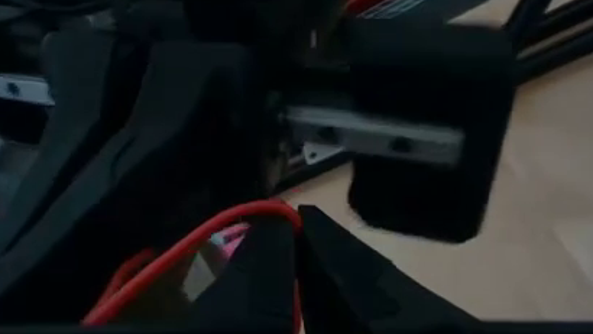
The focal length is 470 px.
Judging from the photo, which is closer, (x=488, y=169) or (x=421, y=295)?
(x=421, y=295)

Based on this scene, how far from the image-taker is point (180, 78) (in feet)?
0.38

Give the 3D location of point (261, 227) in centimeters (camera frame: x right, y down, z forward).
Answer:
(-0.7, 1.2, 9.3)

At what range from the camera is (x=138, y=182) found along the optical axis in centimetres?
10.5

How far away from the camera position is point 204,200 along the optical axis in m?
0.13

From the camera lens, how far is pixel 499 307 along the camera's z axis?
386 millimetres

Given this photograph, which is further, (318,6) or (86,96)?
(318,6)

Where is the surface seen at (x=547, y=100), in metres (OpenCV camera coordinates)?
(0.257, -0.069, 0.499)

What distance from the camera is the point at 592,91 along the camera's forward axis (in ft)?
1.57

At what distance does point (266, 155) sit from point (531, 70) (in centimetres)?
48.2

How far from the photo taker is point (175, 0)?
0.14 metres

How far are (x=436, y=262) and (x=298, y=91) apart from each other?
1.128 ft

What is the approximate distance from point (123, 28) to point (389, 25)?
79 millimetres

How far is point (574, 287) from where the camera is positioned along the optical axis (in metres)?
0.37

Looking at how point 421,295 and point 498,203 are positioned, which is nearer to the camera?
point 421,295

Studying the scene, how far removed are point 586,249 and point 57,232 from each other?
0.40 meters

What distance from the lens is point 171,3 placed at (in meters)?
0.14

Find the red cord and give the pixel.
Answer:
(174, 259)
